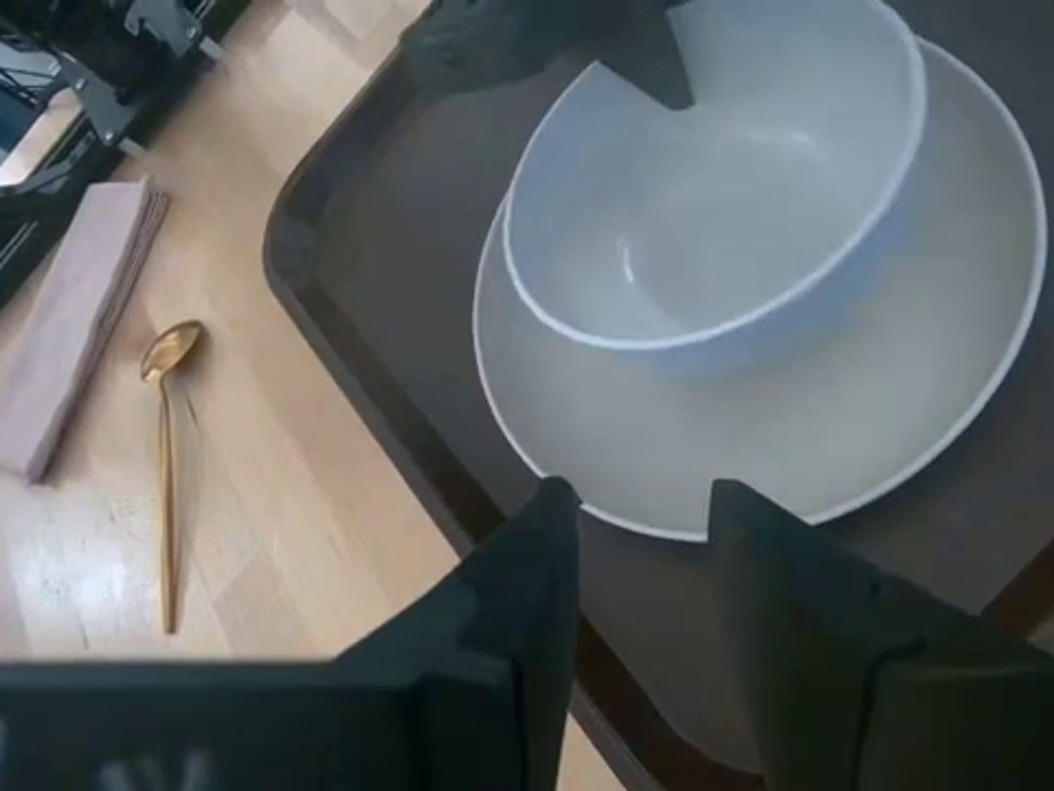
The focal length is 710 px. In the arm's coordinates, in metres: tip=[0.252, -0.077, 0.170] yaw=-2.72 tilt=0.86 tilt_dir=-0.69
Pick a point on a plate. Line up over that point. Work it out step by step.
Plate: pixel (822, 427)
Going straight down, the gripper lands at: (826, 607)
Offset right in the image: about 0.008 m
Offset up in the image: about 0.062 m
Image right, in the arm's axes = (cos(yaw), sin(yaw)) = (cos(-2.72), sin(-2.72)) = (-0.912, -0.409)
Image up, in the arm's axes = (-sin(yaw), cos(yaw)) = (0.409, -0.912)
Move = offset right * image right + offset up * image up = 0.008 * (-0.912, -0.409) + 0.062 * (0.409, -0.912) = (0.018, -0.060) m
Target = tip + move = (0.252, -0.077) + (0.018, -0.060) = (0.270, -0.137) m
Distance to move = sqrt(0.018^2 + (-0.060)^2) = 0.063 m
Already lined up (within 0.02 m)? 0.063 >= 0.02, so no
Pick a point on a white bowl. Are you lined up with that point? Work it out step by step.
White bowl: pixel (690, 216)
Going straight down, the gripper lands at: (826, 607)
Offset right in the image: about -0.031 m
Offset up in the image: about 0.158 m
Image right, in the arm's axes = (cos(yaw), sin(yaw)) = (cos(-2.72), sin(-2.72)) = (-0.912, -0.409)
Image up, in the arm's axes = (-sin(yaw), cos(yaw)) = (0.409, -0.912)
Move = offset right * image right + offset up * image up = -0.031 * (-0.912, -0.409) + 0.158 * (0.409, -0.912) = (0.093, -0.131) m
Target = tip + move = (0.252, -0.077) + (0.093, -0.131) = (0.345, -0.208) m
Distance to move = sqrt(0.093^2 + (-0.131)^2) = 0.161 m
Lined up (within 0.02 m)? 0.161 >= 0.02, so no
